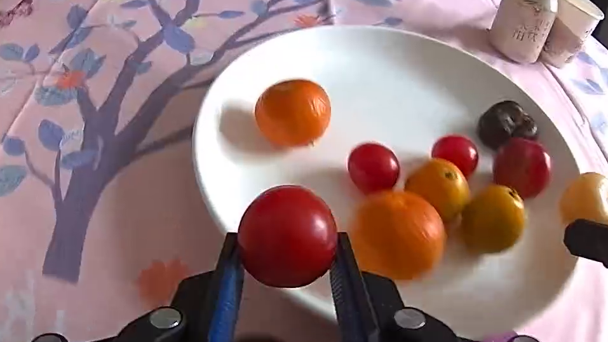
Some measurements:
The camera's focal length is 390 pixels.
[request] Tell me the distance from the viewpoint to the paper cup seen at [577, 16].
[reply] 12.6 inches.
[request] Ignore everything else; how wide is the red tomato seen at [288, 228]?
[reply] 1.1 inches.
[request] what is distance between the white plate seen at [401, 90] and the paper cup seen at [577, 16]
[reply] 9.7 inches.
